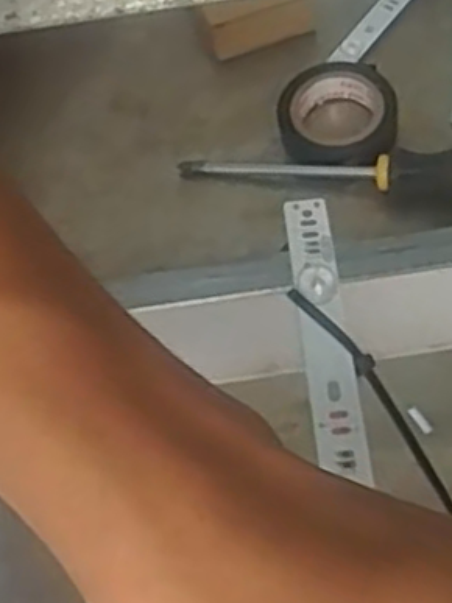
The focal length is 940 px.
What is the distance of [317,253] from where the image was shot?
31.4 centimetres

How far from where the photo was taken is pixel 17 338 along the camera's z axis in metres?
0.18

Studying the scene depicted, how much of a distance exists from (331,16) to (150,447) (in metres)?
0.39

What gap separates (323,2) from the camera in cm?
50.1

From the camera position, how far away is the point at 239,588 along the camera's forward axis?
161 millimetres

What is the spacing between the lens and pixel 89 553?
0.17m

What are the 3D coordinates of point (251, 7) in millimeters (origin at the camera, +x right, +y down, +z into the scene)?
(13, -157, 490)

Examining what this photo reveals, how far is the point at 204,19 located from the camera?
0.49 m

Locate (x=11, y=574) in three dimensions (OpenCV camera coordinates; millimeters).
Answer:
(-79, 100, 380)

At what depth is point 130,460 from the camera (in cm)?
17.1

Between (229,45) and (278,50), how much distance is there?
0.03 m

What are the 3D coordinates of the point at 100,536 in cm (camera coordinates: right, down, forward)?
(-2.1, 3.9, 16.9)

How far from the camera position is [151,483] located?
6.67 inches

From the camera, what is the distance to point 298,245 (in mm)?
315
